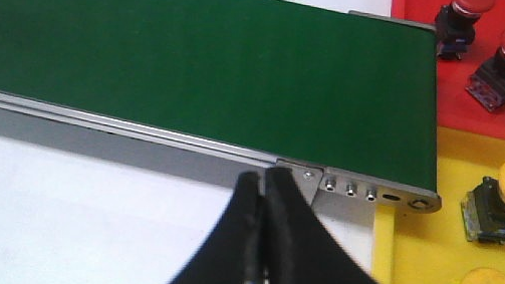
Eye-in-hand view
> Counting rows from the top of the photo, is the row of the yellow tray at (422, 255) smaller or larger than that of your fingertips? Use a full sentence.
The row number is larger for the yellow tray at (422, 255).
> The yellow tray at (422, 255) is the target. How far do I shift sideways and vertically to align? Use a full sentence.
Centering the claw on the yellow tray means moving it 11.8 centimetres right and 18.9 centimetres down.
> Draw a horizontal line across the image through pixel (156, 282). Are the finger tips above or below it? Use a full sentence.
In the image, the finger tips are above pixel (156, 282).
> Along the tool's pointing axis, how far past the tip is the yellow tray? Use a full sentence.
Measured along the approach axis, the fingertips are short of the yellow tray by 20.7 centimetres.
